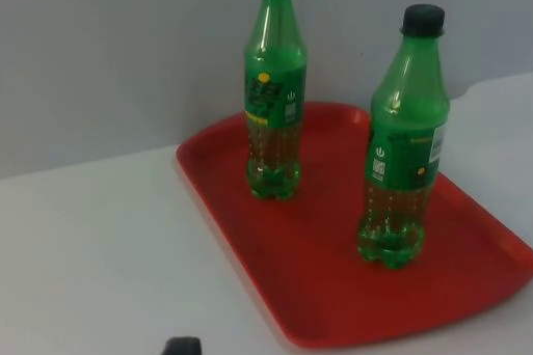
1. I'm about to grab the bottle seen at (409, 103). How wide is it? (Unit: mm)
57
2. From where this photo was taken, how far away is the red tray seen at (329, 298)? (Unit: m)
0.566
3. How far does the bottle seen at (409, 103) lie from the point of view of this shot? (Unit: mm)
496
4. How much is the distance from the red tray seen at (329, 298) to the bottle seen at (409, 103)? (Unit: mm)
183
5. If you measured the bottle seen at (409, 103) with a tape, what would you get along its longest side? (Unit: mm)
229
